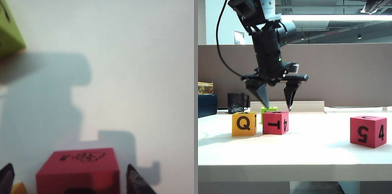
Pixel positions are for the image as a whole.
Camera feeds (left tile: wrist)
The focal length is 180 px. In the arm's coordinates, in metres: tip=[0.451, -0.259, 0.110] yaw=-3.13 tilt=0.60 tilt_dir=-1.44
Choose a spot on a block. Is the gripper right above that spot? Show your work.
Block: at (79, 171)
Where the gripper would land: (77, 156)
Offset right in the image ≈ 0.003 m
Offset up in the image ≈ -0.005 m
Image right, in the arm's axes = (cos(yaw), sin(yaw)) = (cos(-3.13), sin(-3.13)) = (-1.000, -0.012)
Image up, in the arm's axes = (-sin(yaw), cos(yaw)) = (0.012, -1.000)
Move = offset right × image right + offset up × image up = 0.003 × (-1.000, -0.012) + (-0.005) × (0.012, -1.000) = (-0.003, 0.005) m
Target = tip + move = (0.451, -0.259) + (-0.003, 0.005) = (0.448, -0.254) m
Distance to move = √((-0.003)² + 0.005²) = 0.006 m
Lined up (within 0.02 m)? 0.006 < 0.02, so yes
